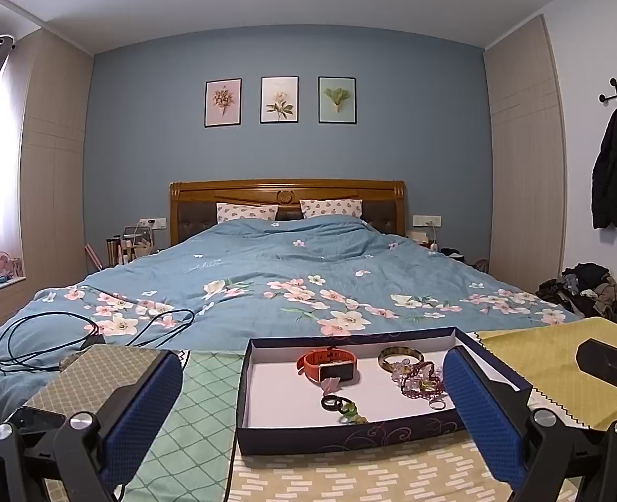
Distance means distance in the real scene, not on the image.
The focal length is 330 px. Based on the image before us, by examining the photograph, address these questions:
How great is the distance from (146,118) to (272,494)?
9.327ft

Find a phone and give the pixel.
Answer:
(44, 420)

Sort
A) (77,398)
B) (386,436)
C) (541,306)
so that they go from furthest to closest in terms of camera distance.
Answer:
(541,306) > (77,398) > (386,436)

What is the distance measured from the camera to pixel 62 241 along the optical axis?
84.00 inches

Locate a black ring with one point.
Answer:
(333, 402)

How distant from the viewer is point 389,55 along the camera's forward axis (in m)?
2.33

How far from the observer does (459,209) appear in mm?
2534

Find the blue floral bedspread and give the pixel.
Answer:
(281, 278)

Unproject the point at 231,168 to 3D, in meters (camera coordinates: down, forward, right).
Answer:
(-0.643, 2.430, -0.597)

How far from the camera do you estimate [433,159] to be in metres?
2.46

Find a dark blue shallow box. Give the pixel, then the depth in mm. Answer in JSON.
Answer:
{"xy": [345, 439], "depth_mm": 242}

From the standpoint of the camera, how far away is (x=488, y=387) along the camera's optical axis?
74 millimetres

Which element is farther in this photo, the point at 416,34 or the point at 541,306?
the point at 416,34

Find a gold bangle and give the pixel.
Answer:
(400, 356)

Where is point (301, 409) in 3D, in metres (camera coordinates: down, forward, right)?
(0.163, 0.307, -0.008)

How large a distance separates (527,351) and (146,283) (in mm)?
1195

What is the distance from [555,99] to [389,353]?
225.2cm

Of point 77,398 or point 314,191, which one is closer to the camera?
point 77,398

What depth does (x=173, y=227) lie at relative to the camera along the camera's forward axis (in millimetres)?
2376

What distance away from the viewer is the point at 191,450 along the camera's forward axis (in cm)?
23.4

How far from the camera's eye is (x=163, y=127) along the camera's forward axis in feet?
7.75

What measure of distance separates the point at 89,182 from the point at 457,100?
130.49 inches

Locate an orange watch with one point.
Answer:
[327, 365]
